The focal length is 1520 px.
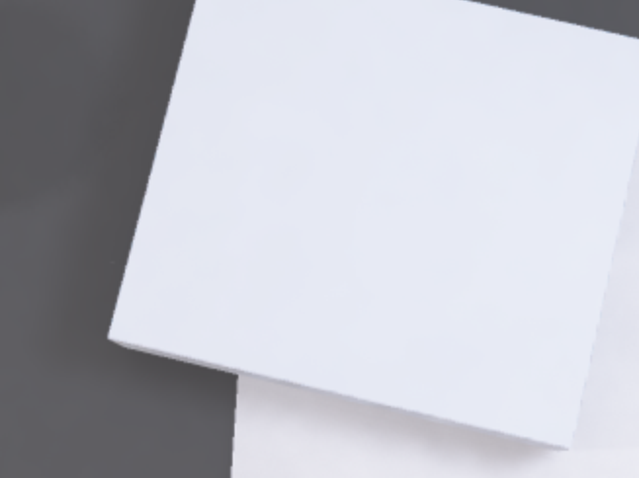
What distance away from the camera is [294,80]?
0.700m

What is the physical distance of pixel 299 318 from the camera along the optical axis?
683mm

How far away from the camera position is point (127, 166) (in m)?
0.750

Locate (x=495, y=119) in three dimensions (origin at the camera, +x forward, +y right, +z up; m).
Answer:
(0.695, 0.081, 0.055)

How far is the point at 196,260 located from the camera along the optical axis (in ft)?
2.260

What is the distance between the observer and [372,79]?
70.0cm

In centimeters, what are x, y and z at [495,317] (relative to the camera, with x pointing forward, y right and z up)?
(68.1, 7.9, -3.5)

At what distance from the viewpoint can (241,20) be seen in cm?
70.6

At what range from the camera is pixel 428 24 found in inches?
27.66

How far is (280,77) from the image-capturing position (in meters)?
0.701

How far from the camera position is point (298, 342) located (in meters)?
0.682

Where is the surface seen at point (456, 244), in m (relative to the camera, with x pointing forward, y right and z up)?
(0.687, 0.062, -0.003)
